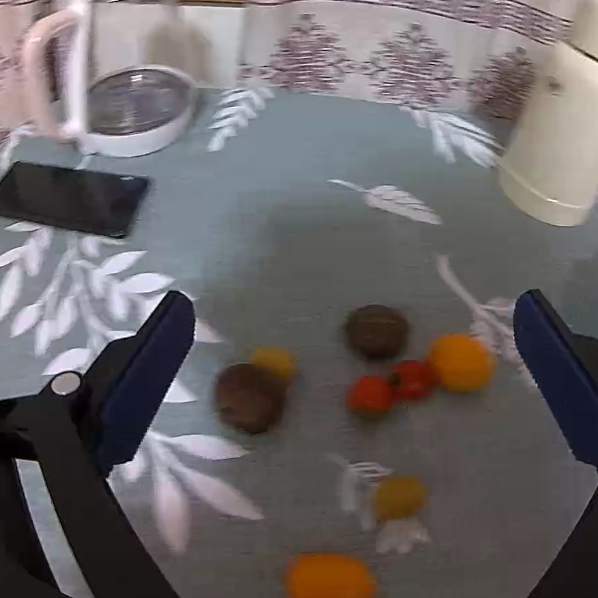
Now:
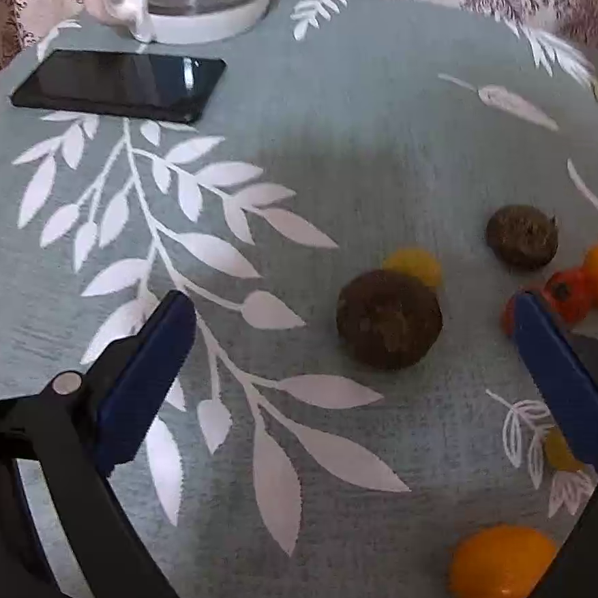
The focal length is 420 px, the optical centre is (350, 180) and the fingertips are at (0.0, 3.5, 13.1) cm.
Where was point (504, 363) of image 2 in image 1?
[349, 433]
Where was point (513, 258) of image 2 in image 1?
[364, 351]
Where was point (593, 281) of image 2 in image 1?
[434, 371]
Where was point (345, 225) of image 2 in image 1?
[231, 324]
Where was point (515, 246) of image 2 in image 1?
[362, 343]
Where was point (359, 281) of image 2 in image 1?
[229, 371]
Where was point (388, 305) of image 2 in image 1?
[247, 389]
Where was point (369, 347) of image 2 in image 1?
[234, 418]
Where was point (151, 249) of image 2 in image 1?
[90, 341]
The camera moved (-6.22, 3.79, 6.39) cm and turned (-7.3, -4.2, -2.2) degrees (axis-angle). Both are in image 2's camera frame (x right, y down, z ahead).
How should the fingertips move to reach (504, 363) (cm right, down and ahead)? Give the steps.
In image 1: (349, 433)
Lens distortion: too large to triangulate
Depth by eye ≈ 17.5 cm
Right of the camera ≈ 7.3 cm
Down from the camera ≈ 8.6 cm
Offset = (right, down, depth) - fingertips = (7.3, 8.6, 17.5) - (0.0, 3.5, 13.1) = (7.3, 5.1, 4.4) cm
Would the fingertips close on that exact spot? no
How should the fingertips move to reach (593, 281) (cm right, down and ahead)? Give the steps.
In image 1: (434, 371)
Lens distortion: too large to triangulate
Depth by eye ≈ 19.3 cm
Right of the camera ≈ 13.0 cm
Down from the camera ≈ 5.4 cm
Offset = (right, down, depth) - fingertips = (13.0, 5.4, 19.3) - (0.0, 3.5, 13.1) = (13.0, 1.9, 6.2) cm
Would the fingertips close on that exact spot? no
